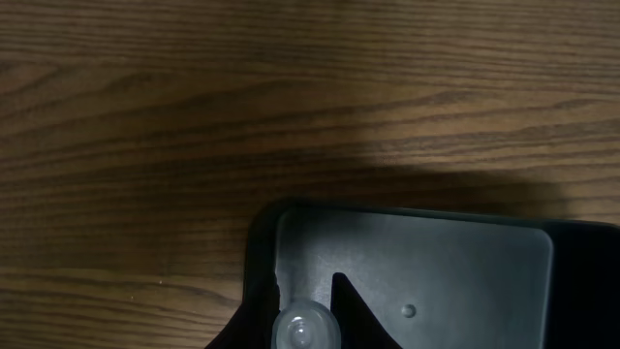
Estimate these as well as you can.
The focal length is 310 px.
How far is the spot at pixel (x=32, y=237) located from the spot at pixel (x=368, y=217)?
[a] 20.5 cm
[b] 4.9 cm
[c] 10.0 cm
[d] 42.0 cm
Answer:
[a]
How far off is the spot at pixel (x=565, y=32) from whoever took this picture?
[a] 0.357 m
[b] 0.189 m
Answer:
[b]
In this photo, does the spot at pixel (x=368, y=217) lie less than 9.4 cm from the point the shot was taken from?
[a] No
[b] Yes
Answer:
[a]
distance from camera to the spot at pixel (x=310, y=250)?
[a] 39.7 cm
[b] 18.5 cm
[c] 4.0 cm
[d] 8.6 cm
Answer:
[b]
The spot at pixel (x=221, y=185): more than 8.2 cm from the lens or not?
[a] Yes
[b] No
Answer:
[a]
